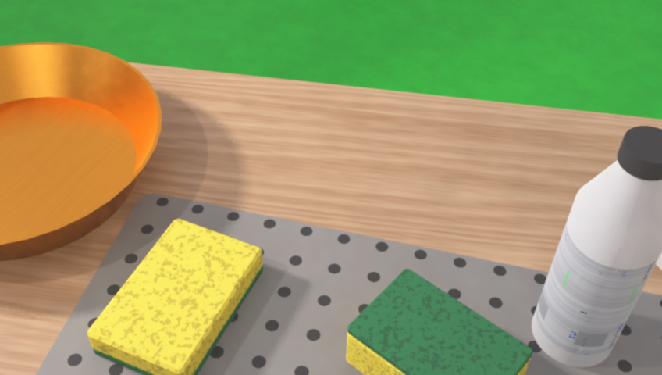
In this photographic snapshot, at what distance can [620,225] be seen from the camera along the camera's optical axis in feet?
1.422

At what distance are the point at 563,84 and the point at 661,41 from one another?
36.3 centimetres

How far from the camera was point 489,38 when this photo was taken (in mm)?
2090

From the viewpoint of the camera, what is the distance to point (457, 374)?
47.5 cm

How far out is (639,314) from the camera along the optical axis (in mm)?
558

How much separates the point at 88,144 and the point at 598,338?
43.8cm

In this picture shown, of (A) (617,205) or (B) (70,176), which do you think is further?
(B) (70,176)

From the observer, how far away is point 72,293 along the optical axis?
0.564 m

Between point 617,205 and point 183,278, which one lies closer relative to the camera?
point 617,205

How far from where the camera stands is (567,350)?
51.7cm

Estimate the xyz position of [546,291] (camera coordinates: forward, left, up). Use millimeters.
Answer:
(514, -142, -69)

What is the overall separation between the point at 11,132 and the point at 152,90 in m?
0.134

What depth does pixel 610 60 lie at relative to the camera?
79.93 inches

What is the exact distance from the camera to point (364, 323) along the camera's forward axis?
0.500 m

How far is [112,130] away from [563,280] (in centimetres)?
40.5

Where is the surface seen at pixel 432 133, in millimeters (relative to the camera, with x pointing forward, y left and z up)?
(690, -91, 48)

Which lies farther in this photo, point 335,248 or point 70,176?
point 70,176
